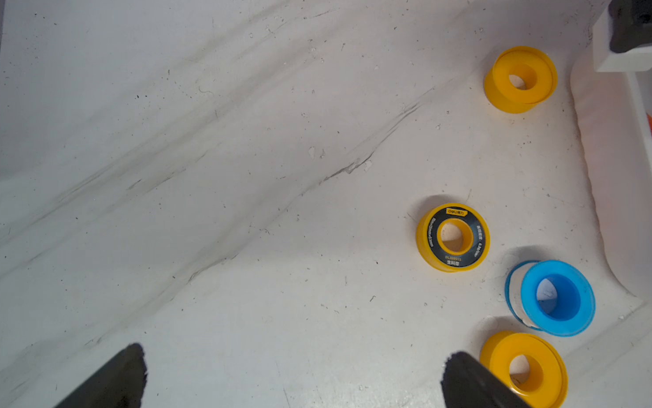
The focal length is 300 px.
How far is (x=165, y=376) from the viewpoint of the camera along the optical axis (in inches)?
10.01

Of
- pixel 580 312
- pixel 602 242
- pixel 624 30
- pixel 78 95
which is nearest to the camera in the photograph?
pixel 624 30

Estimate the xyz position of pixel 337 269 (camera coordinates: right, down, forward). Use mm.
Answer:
(9, 56, 272)

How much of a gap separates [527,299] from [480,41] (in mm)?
235

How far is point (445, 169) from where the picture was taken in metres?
0.288

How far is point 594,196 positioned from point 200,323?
0.363 metres

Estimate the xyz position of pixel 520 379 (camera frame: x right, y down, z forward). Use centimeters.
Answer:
(15.5, 13.2, 25.2)

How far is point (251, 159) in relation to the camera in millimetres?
291

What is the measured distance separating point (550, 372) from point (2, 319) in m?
0.481

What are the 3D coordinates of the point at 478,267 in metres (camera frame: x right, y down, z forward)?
(0.132, 0.052, 0.271)

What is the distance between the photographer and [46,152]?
11.52 inches

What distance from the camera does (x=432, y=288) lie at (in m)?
0.268

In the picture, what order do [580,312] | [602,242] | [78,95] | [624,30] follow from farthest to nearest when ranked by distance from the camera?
1. [78,95]
2. [602,242]
3. [580,312]
4. [624,30]

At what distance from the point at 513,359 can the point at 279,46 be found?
34.1cm

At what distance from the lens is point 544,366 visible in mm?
242

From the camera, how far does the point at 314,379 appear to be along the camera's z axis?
10.03 inches

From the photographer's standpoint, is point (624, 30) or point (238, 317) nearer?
point (624, 30)

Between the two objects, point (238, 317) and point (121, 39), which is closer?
point (238, 317)

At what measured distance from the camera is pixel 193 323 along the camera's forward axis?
263mm

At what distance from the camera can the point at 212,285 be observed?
26.9 centimetres

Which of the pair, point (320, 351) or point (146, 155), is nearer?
point (320, 351)

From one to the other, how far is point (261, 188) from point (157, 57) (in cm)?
18.5

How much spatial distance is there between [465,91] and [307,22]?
177 millimetres
